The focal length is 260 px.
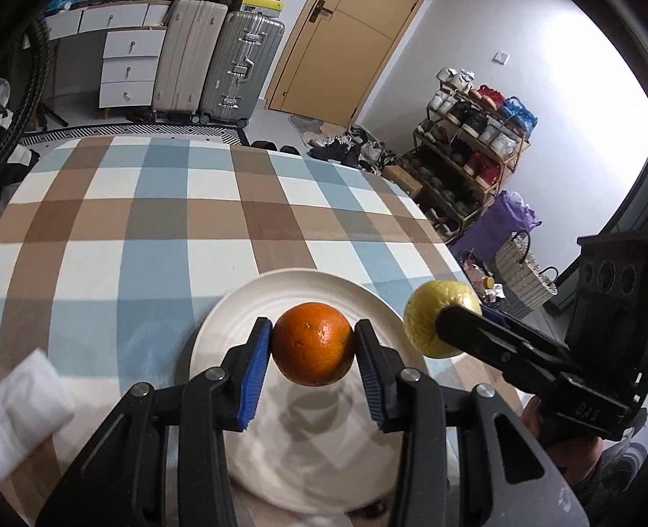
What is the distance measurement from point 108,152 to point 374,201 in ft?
1.737

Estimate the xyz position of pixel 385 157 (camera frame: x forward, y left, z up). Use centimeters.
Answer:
(230.8, -59.7, 102.1)

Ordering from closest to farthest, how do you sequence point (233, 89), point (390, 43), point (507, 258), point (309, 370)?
point (309, 370) → point (507, 258) → point (233, 89) → point (390, 43)

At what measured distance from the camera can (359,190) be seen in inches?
21.09

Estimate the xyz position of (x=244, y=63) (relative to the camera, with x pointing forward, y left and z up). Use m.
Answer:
(1.302, 0.521, 1.352)

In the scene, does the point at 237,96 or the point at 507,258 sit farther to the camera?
the point at 237,96

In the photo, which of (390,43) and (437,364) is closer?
(437,364)

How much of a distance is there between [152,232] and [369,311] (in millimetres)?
271

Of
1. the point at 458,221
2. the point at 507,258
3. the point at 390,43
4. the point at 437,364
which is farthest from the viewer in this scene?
the point at 390,43

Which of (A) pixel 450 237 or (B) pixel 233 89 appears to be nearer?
(B) pixel 233 89

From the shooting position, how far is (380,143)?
2.468 meters

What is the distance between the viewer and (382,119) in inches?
109.50

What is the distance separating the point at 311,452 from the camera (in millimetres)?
182

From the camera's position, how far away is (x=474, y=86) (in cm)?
169.7

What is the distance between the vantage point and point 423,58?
6.949 feet

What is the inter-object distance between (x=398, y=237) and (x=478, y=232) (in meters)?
1.431

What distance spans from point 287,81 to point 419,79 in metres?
1.493

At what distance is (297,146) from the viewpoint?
2020 millimetres

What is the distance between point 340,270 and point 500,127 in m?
1.889

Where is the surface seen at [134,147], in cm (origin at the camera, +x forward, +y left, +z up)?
(32.4, 32.3, 20.1)

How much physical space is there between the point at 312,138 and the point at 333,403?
2479 mm

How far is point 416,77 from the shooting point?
2.257 m

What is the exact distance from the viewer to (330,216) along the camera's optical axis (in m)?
0.424
